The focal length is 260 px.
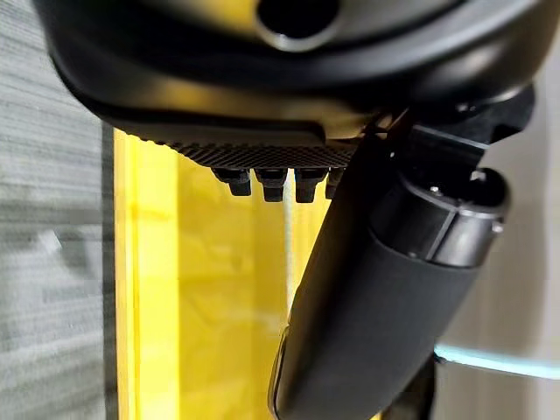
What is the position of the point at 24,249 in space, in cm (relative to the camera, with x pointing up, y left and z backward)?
(-5.3, 48.7, -47.5)

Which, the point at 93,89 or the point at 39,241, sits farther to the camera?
the point at 39,241

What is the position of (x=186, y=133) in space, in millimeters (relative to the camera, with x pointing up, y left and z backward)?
(21, 26, -65)

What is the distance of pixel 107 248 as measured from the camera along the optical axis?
0.575 metres

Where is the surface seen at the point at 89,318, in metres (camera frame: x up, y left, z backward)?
(-0.205, 0.424, -0.549)

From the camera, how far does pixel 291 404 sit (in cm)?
7.2

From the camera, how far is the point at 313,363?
6.2 cm

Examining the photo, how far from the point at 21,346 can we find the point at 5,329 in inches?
1.64

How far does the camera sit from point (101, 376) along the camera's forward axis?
562 mm

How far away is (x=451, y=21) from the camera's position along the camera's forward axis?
0.039m

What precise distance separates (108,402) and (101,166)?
513mm

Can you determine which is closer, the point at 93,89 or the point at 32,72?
the point at 93,89

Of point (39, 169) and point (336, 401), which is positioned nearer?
point (336, 401)

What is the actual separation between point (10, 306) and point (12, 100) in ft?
1.215

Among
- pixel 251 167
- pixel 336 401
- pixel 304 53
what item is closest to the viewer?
pixel 304 53

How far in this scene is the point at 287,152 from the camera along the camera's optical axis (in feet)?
0.274

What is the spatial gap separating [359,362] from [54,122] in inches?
27.47

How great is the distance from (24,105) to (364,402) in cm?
70.9

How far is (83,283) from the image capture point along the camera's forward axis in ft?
1.778

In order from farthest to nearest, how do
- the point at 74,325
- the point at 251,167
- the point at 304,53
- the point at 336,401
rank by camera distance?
the point at 74,325 → the point at 251,167 → the point at 336,401 → the point at 304,53

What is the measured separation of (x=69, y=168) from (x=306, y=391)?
664mm

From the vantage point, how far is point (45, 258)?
49.7 centimetres

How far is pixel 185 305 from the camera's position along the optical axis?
496 mm
